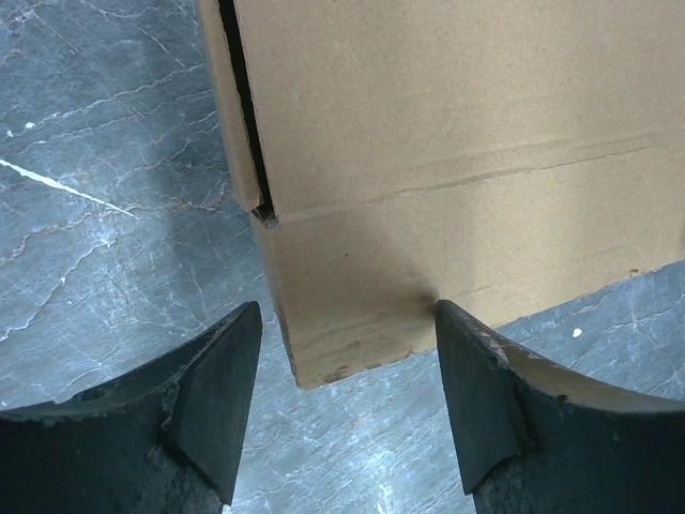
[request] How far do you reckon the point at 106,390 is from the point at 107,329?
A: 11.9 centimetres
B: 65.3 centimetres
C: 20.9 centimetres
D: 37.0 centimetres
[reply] A
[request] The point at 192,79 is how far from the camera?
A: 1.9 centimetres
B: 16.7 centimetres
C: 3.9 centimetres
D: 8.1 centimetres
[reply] B
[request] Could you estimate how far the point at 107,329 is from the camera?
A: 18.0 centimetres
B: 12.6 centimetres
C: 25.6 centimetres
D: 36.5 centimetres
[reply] A
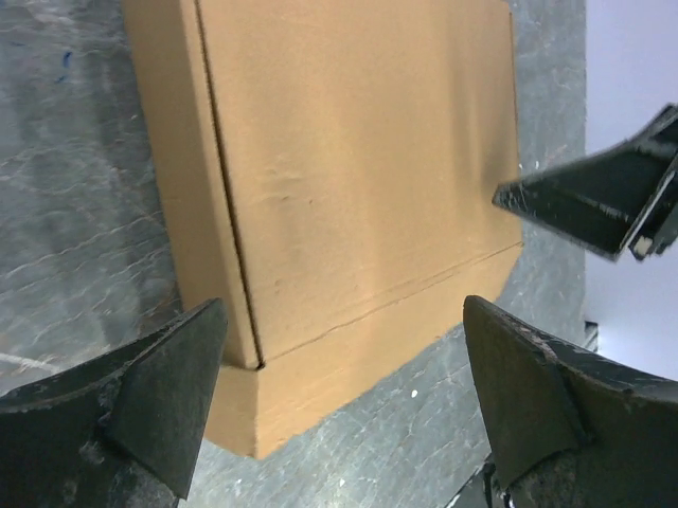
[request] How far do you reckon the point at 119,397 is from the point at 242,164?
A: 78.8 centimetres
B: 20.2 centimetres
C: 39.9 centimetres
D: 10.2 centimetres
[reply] D
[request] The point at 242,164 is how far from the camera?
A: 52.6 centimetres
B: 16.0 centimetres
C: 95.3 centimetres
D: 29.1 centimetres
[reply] B
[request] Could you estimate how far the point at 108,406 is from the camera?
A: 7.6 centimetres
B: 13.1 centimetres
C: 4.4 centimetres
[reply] A
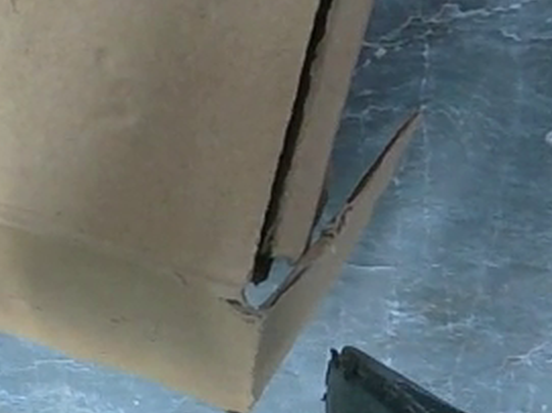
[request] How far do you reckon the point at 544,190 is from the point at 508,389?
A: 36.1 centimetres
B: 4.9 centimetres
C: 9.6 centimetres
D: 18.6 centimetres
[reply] B
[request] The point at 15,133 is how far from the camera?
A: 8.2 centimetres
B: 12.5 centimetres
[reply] B
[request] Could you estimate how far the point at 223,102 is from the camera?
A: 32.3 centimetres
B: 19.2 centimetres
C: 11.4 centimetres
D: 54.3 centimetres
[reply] C
